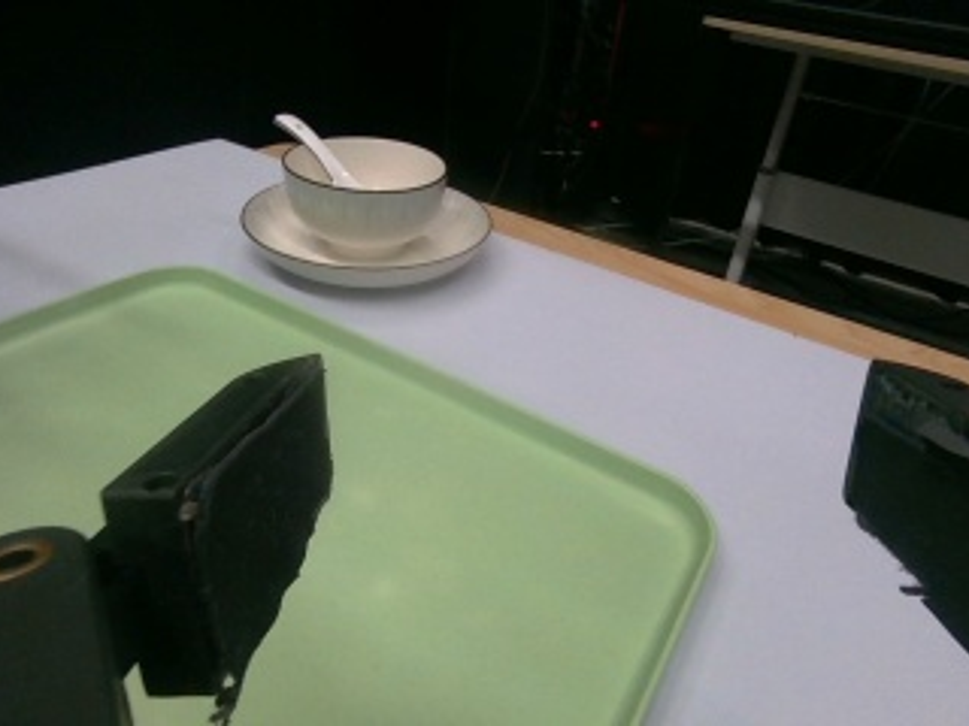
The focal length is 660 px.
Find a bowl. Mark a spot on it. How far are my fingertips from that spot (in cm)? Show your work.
Where the fingertips would meet: pixel (574, 401), depth ≈ 11.2 cm
Bowl: pixel (373, 219), depth ≈ 43.2 cm
Forward = object depth - fingertip depth = 43.2 - 11.2 = 32.0 cm
Right of the fingertips ≈ -10.6 cm
Down from the fingertips ≈ -10.0 cm
Straight-line distance = √(forward² + right² + down²) = √(32.0² + (-10.6)² + (-10.0)²) = 35.2 cm
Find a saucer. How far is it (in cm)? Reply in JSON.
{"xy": [440, 249], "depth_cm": 48.1}
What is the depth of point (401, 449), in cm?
32.3
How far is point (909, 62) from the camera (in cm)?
116.3
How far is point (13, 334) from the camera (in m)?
0.357
